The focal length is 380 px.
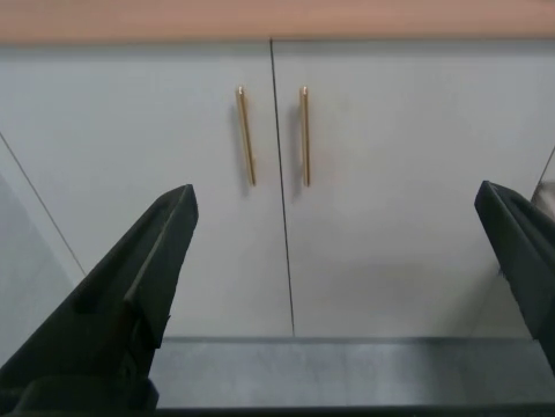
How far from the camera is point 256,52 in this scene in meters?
0.467

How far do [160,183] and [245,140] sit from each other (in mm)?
178

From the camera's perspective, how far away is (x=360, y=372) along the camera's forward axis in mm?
935

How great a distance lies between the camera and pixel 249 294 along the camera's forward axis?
80.0 cm

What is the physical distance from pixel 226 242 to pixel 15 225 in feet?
1.119

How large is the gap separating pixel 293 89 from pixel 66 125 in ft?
1.057

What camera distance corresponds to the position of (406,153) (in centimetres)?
54.9

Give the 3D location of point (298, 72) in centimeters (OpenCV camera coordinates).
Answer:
(2.8, -17.4, 48.1)

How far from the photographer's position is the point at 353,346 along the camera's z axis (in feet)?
3.248

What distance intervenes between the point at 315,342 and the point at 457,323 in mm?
372

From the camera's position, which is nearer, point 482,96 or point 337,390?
point 482,96

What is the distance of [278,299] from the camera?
2.644ft

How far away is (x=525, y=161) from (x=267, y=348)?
2.513 ft

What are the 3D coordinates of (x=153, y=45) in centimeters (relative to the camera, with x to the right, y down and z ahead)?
(-15.0, -19.7, 47.0)

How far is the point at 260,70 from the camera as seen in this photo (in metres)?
0.482

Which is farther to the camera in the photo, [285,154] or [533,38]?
[285,154]

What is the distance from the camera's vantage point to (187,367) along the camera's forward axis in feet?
3.226

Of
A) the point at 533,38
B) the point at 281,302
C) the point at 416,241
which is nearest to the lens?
the point at 533,38

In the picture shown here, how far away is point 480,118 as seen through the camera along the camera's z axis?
0.504 m

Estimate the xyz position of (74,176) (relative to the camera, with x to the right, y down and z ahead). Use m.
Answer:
(-0.313, -0.049, 0.609)

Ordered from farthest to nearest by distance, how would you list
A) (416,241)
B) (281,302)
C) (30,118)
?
1. (281,302)
2. (416,241)
3. (30,118)

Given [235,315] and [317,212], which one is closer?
[317,212]

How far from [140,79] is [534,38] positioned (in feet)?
1.624
